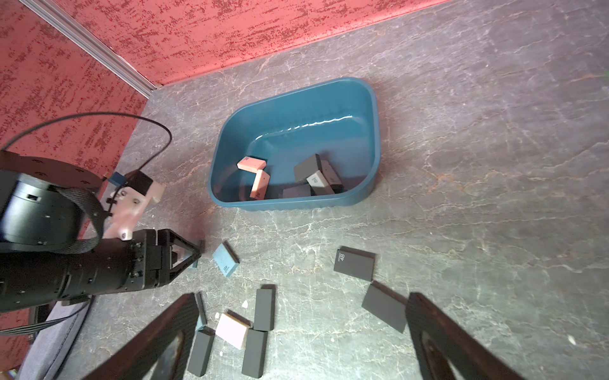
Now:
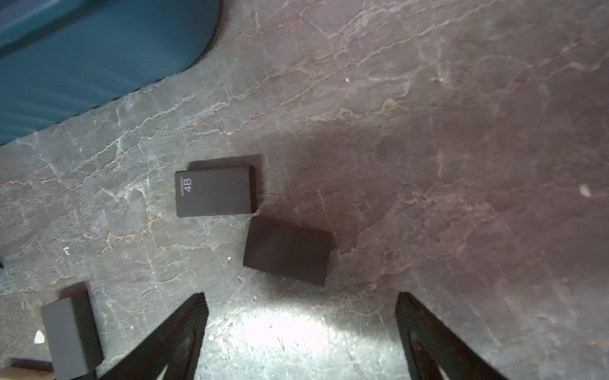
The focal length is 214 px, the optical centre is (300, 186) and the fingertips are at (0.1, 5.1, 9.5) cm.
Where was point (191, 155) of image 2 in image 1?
[343, 242]
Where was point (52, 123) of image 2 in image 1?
[283, 208]
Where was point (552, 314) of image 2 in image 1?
out of view
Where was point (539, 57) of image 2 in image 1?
[543, 255]
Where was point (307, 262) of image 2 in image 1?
[396, 318]
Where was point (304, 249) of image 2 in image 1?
[395, 310]
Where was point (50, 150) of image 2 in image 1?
[277, 218]
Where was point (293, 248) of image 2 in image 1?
[390, 307]
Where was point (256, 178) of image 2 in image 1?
[374, 265]
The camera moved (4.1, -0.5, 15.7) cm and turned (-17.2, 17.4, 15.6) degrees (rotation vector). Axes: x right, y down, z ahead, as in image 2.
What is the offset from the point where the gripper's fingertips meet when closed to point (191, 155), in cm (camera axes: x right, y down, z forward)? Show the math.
Match in image 1: (343, 242)
Lens distortion: small
Without the rotation = (343, 242) rotated by (17.2, -17.4, -15.6) degrees = (282, 172)
Parallax in x = 282 - 191 = 91 px
Pixels from centre = 282 - 300 = -18 px
Depth = (focal length * move right - pixels from centre * move ahead) / parallax = (214 * 4.1 - (-18) * 15.7) / 91 = (877.4 - (-282.6)) / 91 = 1160 / 91 = 12.7 cm
Right of the camera = (x - centre x) * depth / focal length = (191 - 300) * 12.7 / 214 = -6.5 cm
Down from the camera = (y - centre y) * depth / focal length = (155 - 186) * 12.7 / 214 = -1.8 cm
From the fingertips = (right, down, depth) - fingertips = (-6.5, -1.8, 12.7) - (0.1, 5.1, 9.5) = (-6.6, -6.9, 3.2) cm
Between the fingers? no
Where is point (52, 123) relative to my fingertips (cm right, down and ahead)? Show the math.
Match in image 1: (283, 208)
Lens distortion: small
Without the rotation = (283, 208) rotated by (17.2, -17.4, -15.6) degrees = (212, 156)
Parallax in x = 212 - 52 = 160 px
Pixels from centre = 212 - 300 = -88 px
Depth = (focal length * move right - pixels from centre * move ahead) / parallax = (214 * 4.1 - (-88) * 15.7) / 160 = (877.4 - (-1381.6)) / 160 = 2259 / 160 = 14.1 cm
Right of the camera ~ -16.5 cm
Down from the camera ~ -3.9 cm
From the fingertips = (right, down, depth) - fingertips = (-16.5, -3.9, 14.1) - (0.1, 5.1, 9.5) = (-16.6, -9.0, 4.6) cm
Between the fingers? no
